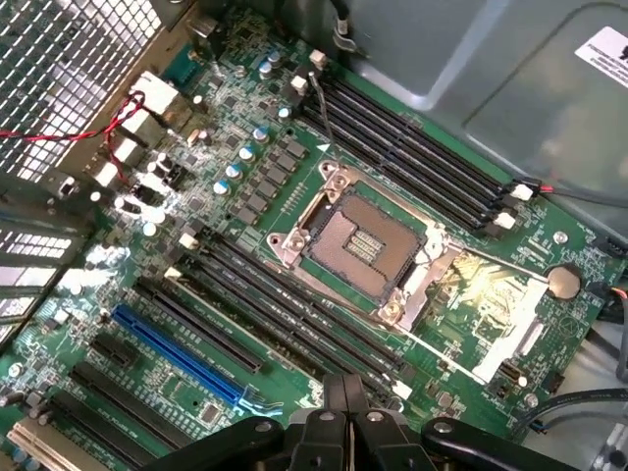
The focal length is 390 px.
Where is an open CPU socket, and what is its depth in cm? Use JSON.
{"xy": [357, 239], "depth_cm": 23.9}
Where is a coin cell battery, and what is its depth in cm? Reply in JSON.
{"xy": [563, 283], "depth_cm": 23.3}
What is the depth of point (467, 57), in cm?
18.4
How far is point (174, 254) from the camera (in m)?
0.22
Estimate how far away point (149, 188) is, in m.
0.23
